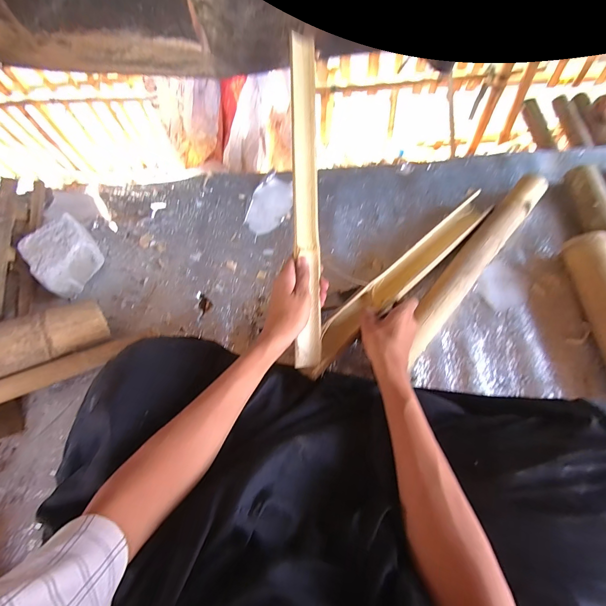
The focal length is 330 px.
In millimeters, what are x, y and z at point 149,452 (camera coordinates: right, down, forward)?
(-178, 174, 381)

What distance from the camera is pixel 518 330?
0.589 m

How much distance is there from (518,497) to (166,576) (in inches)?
15.18

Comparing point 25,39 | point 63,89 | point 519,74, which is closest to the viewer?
point 25,39

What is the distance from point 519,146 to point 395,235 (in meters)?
0.851

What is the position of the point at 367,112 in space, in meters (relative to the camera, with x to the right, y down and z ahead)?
(0.264, -0.775, 1.335)

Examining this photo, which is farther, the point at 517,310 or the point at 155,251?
the point at 155,251

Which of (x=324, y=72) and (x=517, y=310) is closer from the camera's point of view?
(x=517, y=310)

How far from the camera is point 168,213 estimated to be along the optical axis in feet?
2.502

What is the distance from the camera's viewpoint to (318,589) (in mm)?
322

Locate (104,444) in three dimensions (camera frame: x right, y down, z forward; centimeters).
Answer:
(-24.8, 17.7, 40.8)

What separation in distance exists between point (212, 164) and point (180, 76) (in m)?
0.340

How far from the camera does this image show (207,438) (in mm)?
405

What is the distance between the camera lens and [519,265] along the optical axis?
2.140 feet

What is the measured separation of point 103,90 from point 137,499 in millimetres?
1508

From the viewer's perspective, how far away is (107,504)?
33.9 cm

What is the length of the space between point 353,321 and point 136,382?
0.332 meters

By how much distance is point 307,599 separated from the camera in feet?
1.039

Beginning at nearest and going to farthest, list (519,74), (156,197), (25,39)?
(156,197), (25,39), (519,74)

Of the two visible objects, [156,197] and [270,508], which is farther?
[156,197]

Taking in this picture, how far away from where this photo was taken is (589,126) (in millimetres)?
805

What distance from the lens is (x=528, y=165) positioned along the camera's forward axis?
0.748m

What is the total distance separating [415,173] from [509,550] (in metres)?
0.712
